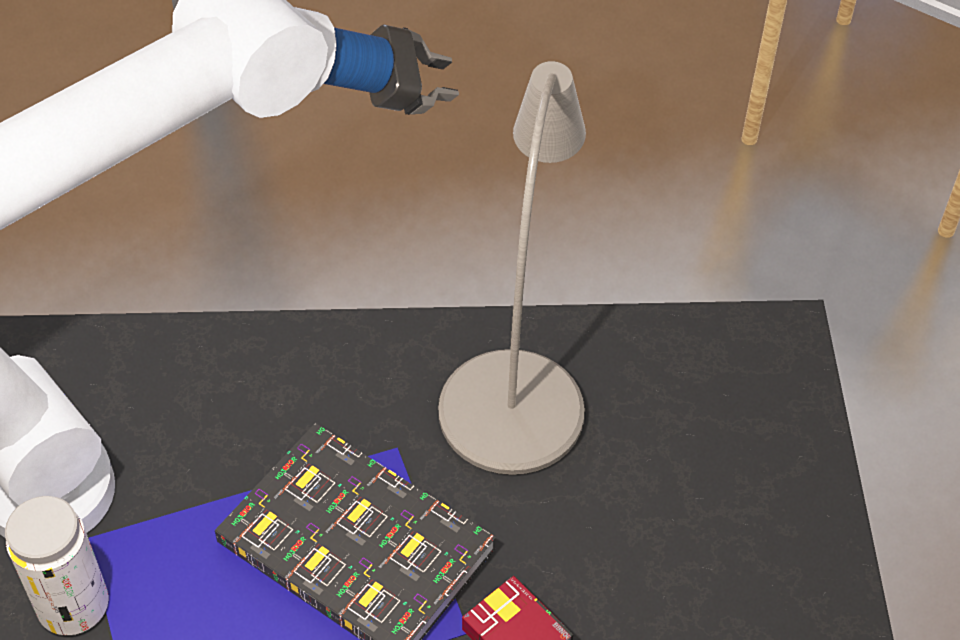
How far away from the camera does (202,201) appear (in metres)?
2.763

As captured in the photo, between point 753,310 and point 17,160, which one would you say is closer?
point 17,160

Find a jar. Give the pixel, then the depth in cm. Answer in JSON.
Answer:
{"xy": [56, 565], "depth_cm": 142.8}

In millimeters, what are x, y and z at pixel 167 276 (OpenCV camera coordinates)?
(-519, -72, 2662)

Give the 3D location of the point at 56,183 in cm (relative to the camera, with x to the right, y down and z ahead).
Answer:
(-35.1, -11.3, 132.9)

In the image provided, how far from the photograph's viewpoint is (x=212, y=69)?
1413 mm

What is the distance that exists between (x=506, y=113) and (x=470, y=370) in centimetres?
126.7

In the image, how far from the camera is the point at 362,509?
1.595 m

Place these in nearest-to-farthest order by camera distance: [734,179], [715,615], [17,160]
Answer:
1. [17,160]
2. [715,615]
3. [734,179]

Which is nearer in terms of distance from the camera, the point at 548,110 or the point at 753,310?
the point at 548,110

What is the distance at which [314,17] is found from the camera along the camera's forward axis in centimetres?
149.5

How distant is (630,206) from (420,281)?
39.6 cm

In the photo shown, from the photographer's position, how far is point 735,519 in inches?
63.82

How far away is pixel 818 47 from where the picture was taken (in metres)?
3.013

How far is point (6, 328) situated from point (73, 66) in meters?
1.315

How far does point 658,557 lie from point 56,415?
1.966ft

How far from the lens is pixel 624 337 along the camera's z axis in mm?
1759

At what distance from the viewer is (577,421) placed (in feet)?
5.477
